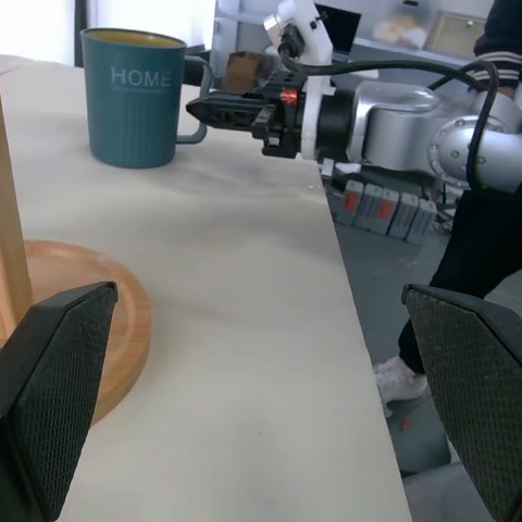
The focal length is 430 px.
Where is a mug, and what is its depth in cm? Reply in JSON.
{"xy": [134, 98], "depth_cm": 33.8}
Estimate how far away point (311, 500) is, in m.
0.163
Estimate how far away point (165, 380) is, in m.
0.197
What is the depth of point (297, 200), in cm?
37.8
